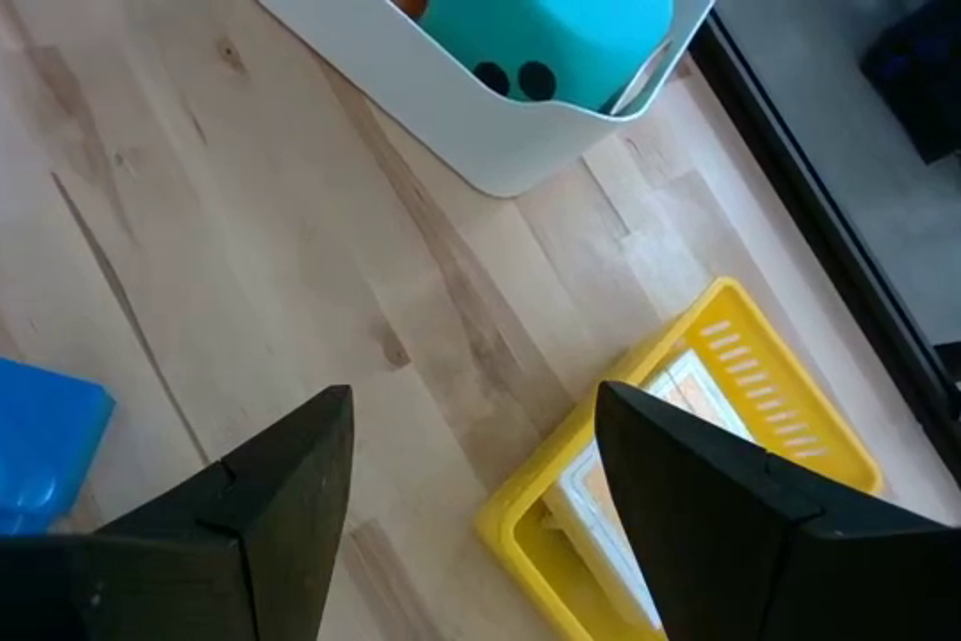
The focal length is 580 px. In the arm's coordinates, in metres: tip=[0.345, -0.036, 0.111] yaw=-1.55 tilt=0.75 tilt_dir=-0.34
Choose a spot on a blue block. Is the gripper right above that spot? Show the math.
Blue block: pixel (18, 447)
Spot straight below the gripper: (360, 465)
Offset right in the picture ~ -0.102 m
Offset up in the picture ~ -0.001 m
Picture right, in the arm's axes = (cos(yaw), sin(yaw)) = (cos(-1.55), sin(-1.55)) = (0.021, -1.000)
Picture up, in the arm's axes = (-sin(yaw), cos(yaw)) = (1.000, 0.021)
Move = offset right * picture right + offset up * picture up = -0.102 * (0.021, -1.000) + (-0.001) * (1.000, 0.021) = (-0.003, 0.102) m
Goal = tip + move = (0.345, -0.036) + (-0.003, 0.102) = (0.342, 0.066) m
Distance to move = sqrt((-0.003)**2 + 0.102**2) = 0.102 m
Lined up (within 0.02 m)? 0.102 >= 0.02, so no
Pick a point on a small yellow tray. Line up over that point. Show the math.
Small yellow tray: pixel (767, 389)
Spot straight below the gripper: (360, 465)
Offset right in the picture ~ 0.174 m
Offset up in the picture ~ 0.034 m
Picture right, in the arm's axes = (cos(yaw), sin(yaw)) = (cos(-1.55), sin(-1.55)) = (0.021, -1.000)
Picture up, in the arm's axes = (-sin(yaw), cos(yaw)) = (1.000, 0.021)
Move = offset right * picture right + offset up * picture up = 0.174 * (0.021, -1.000) + 0.034 * (1.000, 0.021) = (0.038, -0.173) m
Goal = tip + move = (0.345, -0.036) + (0.038, -0.173) = (0.383, -0.209) m
Distance to move = sqrt(0.038**2 + (-0.173)**2) = 0.177 m
Lined up before the move (within 0.02 m)? 0.177 >= 0.02, so no
